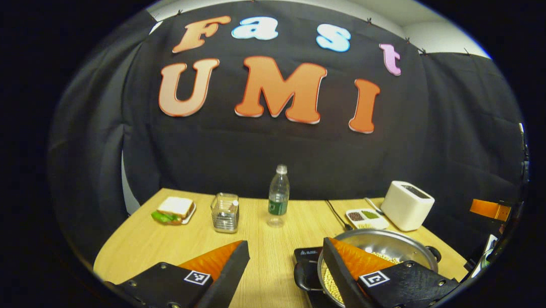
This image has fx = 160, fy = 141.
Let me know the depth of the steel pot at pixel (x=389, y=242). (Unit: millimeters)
266 millimetres
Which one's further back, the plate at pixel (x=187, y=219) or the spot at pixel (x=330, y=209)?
the spot at pixel (x=330, y=209)
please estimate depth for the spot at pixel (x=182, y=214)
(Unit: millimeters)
417 millimetres
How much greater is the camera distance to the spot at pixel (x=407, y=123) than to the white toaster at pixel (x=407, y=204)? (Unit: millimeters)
295 millimetres
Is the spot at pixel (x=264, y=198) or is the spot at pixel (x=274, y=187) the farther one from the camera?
the spot at pixel (x=264, y=198)
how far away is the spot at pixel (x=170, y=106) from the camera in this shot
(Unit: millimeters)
635 millimetres
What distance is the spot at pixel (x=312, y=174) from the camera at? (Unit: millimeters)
754 millimetres
